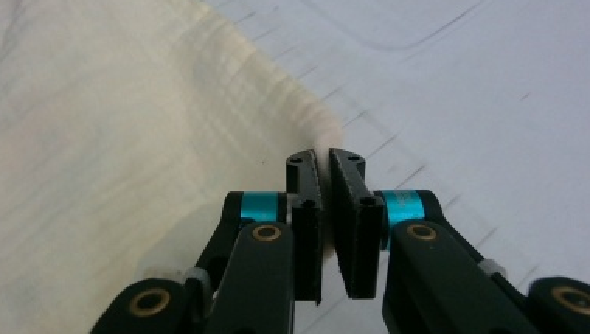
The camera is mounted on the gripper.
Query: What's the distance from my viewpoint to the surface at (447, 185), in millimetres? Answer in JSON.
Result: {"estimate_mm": 152}
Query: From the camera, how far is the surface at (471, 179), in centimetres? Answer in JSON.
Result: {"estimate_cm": 15.4}
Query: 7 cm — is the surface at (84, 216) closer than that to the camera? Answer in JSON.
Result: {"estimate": false}
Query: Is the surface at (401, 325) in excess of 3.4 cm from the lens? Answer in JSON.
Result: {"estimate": true}
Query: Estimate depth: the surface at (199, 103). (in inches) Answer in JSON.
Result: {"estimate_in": 6.6}
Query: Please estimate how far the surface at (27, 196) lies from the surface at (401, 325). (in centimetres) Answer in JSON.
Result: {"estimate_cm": 17.0}
